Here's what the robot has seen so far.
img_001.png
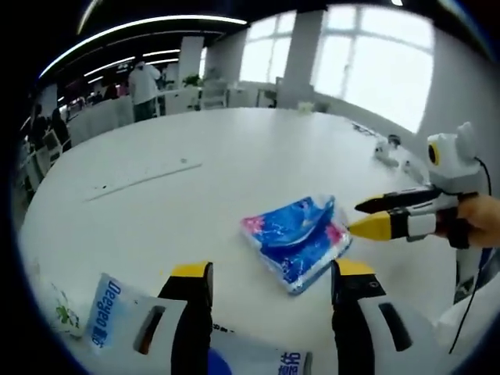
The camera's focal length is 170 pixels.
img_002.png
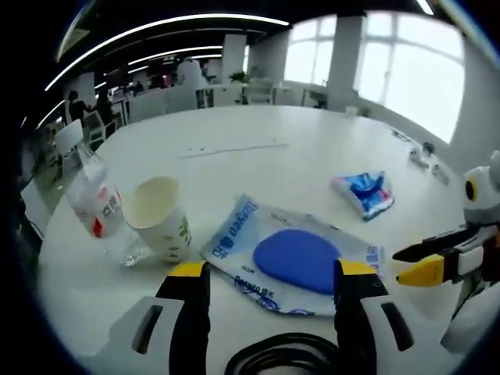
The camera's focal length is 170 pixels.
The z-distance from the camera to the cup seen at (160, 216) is 0.13 metres.
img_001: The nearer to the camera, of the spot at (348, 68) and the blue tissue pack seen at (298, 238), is the blue tissue pack seen at (298, 238).
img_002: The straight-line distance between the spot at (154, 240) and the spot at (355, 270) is 0.16 metres.
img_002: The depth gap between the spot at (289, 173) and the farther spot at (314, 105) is 2.33 metres.
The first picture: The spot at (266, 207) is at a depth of 0.25 metres.
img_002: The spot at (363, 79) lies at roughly 1.81 metres from the camera.
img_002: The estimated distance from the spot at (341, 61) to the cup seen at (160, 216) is 3.29 metres.
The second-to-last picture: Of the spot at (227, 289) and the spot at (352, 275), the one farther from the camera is the spot at (227, 289).
